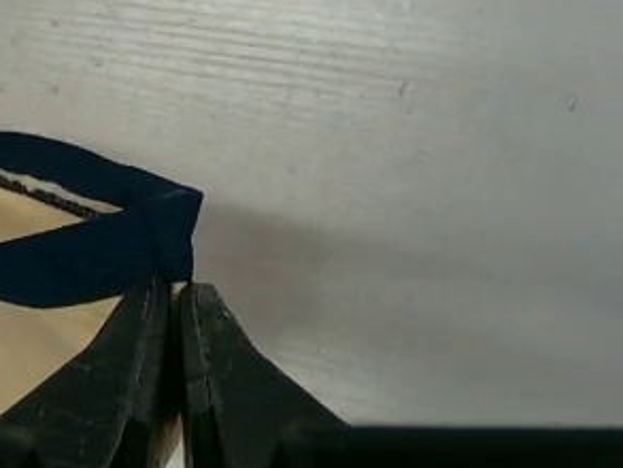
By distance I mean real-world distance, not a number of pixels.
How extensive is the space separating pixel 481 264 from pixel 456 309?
17 millimetres

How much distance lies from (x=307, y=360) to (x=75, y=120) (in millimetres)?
122

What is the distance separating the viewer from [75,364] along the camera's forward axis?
9.9 centimetres

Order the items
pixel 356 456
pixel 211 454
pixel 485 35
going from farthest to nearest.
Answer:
pixel 485 35 → pixel 211 454 → pixel 356 456

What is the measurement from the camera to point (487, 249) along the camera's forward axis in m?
0.294

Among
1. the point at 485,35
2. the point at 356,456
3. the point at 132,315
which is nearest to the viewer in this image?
the point at 356,456

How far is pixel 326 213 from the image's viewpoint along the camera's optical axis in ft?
0.977

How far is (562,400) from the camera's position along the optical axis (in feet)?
0.973

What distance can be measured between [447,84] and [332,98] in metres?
0.039

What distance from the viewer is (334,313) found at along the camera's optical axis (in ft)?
0.986

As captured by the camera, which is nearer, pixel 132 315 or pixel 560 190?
pixel 132 315

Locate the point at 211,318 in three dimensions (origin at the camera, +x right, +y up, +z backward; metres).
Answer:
(-0.014, -0.012, -0.120)

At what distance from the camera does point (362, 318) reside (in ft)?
0.984

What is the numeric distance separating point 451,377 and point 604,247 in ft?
0.215

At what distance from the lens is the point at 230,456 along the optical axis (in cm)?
7.2

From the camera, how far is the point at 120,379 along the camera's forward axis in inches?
3.72

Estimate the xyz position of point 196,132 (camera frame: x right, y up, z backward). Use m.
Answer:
(-0.041, 0.036, -0.299)

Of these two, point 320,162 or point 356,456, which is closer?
point 356,456

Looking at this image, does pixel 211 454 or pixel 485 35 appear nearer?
pixel 211 454

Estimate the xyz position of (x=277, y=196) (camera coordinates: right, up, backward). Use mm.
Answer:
(-12, 13, -299)

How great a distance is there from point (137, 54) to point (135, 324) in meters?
0.203

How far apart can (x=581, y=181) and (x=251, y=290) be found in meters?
0.116

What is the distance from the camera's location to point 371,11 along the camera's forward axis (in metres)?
0.290
